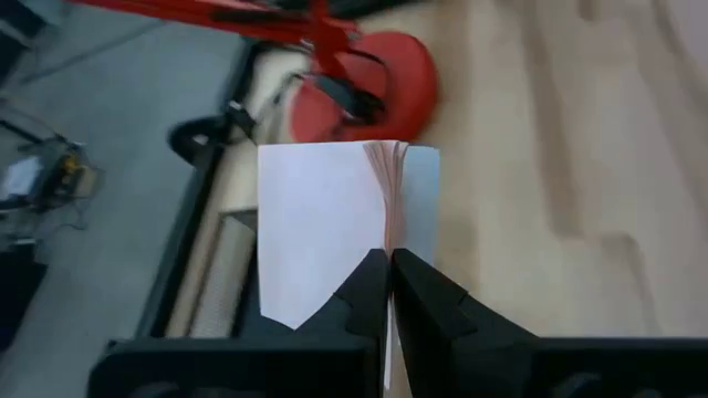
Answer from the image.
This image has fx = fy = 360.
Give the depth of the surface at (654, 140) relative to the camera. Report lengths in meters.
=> 0.224 m
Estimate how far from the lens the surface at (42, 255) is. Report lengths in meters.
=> 2.069 m
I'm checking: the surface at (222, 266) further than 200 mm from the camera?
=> yes
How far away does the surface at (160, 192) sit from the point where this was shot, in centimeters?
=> 186.3 cm
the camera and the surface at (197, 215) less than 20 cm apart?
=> no
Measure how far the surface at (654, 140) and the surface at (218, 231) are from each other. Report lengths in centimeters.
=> 35.3 cm
